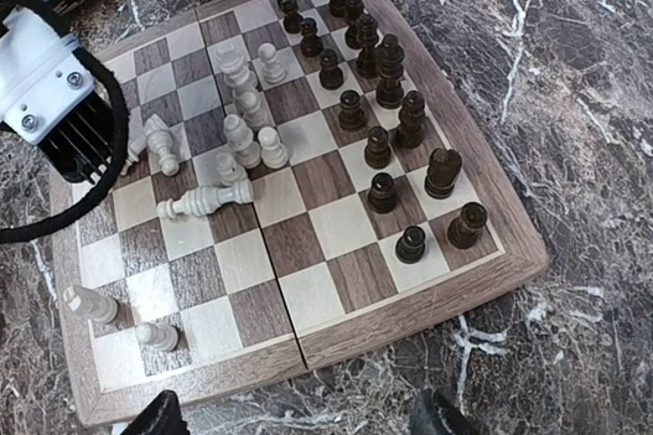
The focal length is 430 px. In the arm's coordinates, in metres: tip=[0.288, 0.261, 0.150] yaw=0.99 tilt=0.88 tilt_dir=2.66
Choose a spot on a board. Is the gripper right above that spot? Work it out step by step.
Board: pixel (288, 284)
Spot straight below the gripper: (328, 393)
Offset right in the picture ~ -0.020 m
Offset up in the picture ~ 0.059 m
Picture right, in the arm's axes = (cos(yaw), sin(yaw)) = (cos(0.99), sin(0.99)) = (0.549, 0.836)
Picture up, in the arm's axes = (-sin(yaw), cos(yaw)) = (-0.836, 0.549)
Move = offset right * picture right + offset up * picture up = -0.020 * (0.549, 0.836) + 0.059 * (-0.836, 0.549) = (-0.060, 0.016) m
New position = tip + move = (0.288, 0.261) + (-0.060, 0.016) = (0.228, 0.277) m
Length of the move = sqrt((-0.060)**2 + 0.016**2) = 0.062 m
Lined up (within 0.02 m)? 0.062 >= 0.02, so no
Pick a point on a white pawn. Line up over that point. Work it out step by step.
White pawn: pixel (274, 150)
Spot straight below the gripper: (328, 393)
Offset right in the picture ~ -0.026 m
Offset up in the picture ~ 0.132 m
Picture right, in the arm's axes = (cos(yaw), sin(yaw)) = (cos(0.99), sin(0.99)) = (0.549, 0.836)
Picture up, in the arm's axes = (-sin(yaw), cos(yaw)) = (-0.836, 0.549)
Move = offset right * picture right + offset up * picture up = -0.026 * (0.549, 0.836) + 0.132 * (-0.836, 0.549) = (-0.125, 0.051) m
New position = tip + move = (0.288, 0.261) + (-0.125, 0.051) = (0.163, 0.312) m
Length of the move = sqrt((-0.125)**2 + 0.051**2) = 0.135 m
Lined up already (within 0.02 m)? 0.135 >= 0.02, so no
